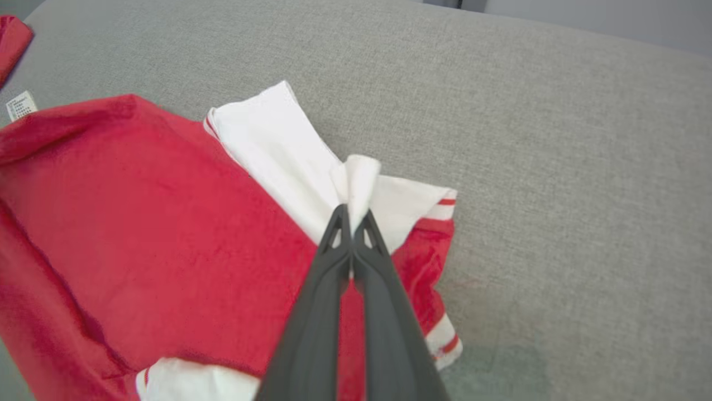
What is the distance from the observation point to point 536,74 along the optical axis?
0.18 m

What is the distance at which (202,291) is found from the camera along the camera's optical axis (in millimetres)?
169

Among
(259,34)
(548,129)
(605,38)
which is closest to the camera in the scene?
(548,129)

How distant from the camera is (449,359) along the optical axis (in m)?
0.14

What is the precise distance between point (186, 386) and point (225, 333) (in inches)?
1.22

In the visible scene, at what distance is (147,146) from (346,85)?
0.542ft

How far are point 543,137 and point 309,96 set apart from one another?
0.525ft

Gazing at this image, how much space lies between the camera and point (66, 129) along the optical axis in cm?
22.1

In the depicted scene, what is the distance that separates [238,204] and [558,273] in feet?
0.63

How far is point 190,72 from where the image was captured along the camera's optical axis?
234mm

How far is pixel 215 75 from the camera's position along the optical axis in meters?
0.23

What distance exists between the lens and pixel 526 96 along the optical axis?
0.586 feet

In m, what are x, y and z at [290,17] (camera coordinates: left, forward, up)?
(0.061, 0.247, 0.170)

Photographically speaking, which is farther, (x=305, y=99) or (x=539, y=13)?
(x=539, y=13)

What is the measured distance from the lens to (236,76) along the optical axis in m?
0.22

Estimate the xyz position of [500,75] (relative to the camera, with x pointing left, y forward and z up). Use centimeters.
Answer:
(-10.0, 18.7, 8.7)

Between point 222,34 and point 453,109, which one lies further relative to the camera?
point 222,34

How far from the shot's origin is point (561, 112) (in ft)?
0.56

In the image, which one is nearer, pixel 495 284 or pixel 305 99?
pixel 495 284

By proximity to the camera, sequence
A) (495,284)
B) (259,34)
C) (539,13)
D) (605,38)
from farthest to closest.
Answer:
(539,13), (259,34), (605,38), (495,284)

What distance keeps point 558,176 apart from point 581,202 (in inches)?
0.74

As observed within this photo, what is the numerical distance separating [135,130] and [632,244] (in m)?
0.35

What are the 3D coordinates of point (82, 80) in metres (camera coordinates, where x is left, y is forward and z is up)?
(0.279, 0.261, 0.122)
